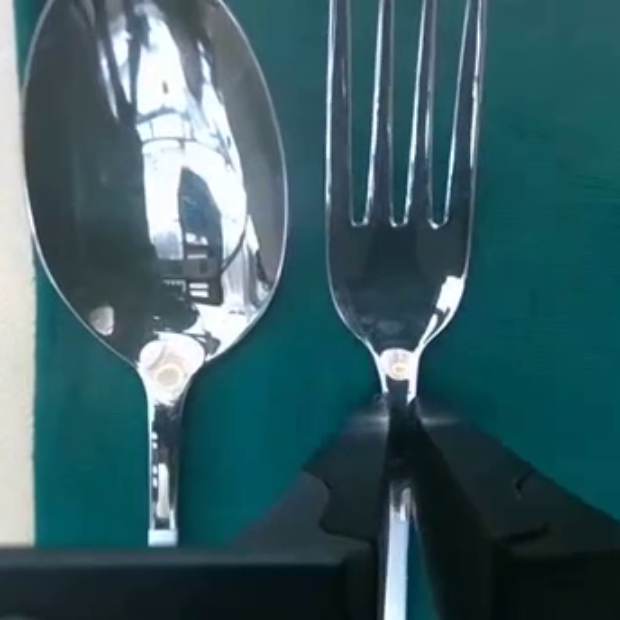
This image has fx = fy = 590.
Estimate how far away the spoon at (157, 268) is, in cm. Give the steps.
True size ≈ 4.1 cm
Edges: (52, 277), (282, 259)
Size in the image = √((282 − 52)² + (277 − 259)²) = 231 px
Distance from the camera = focal length × true size / size in the image = 590 × 4.1 / 231 = 10.5 cm
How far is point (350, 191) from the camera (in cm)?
10.3
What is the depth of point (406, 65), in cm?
10.2
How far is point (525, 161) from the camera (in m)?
0.105
